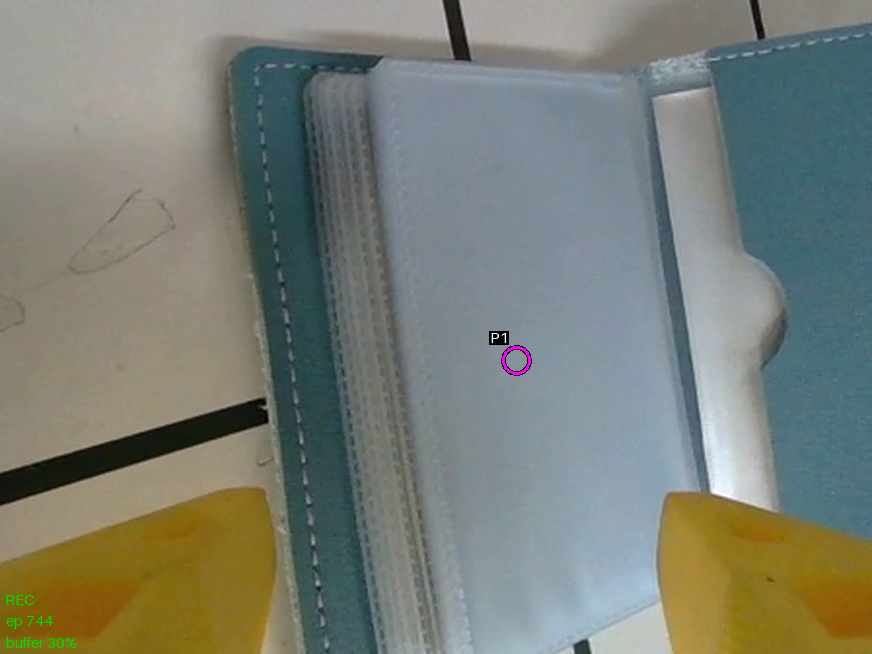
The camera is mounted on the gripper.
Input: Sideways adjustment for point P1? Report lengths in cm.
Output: Maybe 0.9cm to the right.
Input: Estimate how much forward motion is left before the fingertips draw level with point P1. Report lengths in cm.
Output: Around 3.3cm to go.
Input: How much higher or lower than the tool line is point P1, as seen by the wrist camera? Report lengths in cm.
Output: Approximately 0.2cm up.
